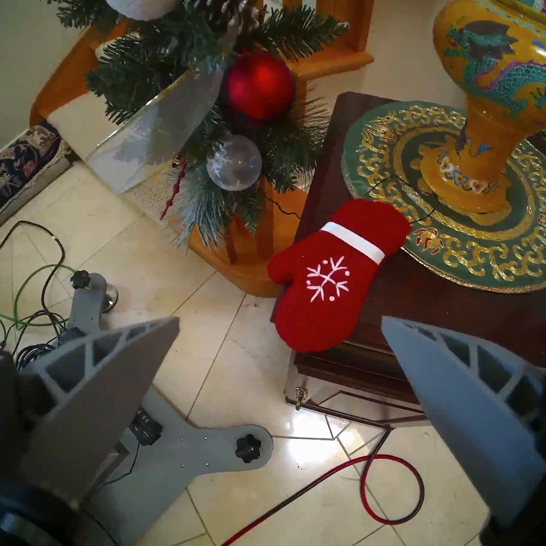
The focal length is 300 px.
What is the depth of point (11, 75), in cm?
105.6
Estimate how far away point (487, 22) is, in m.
0.147
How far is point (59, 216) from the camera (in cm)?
113.5
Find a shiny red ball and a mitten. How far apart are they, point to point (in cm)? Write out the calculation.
Shiny red ball: at (260, 81), depth ≈ 28.4 cm
Mitten: at (330, 268), depth ≈ 20.8 cm
Gap in the image plane ≈ 18.6 cm
Depth gap = 28.4 - 20.8 = 7.6 cm
Straight-line distance = sqrt(gap in the image plane^2 + depth gap^2) = sqrt(18.6^2 + 7.6^2) = 20.1 cm
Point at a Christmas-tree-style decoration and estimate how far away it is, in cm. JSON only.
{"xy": [214, 27], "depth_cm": 21.1}
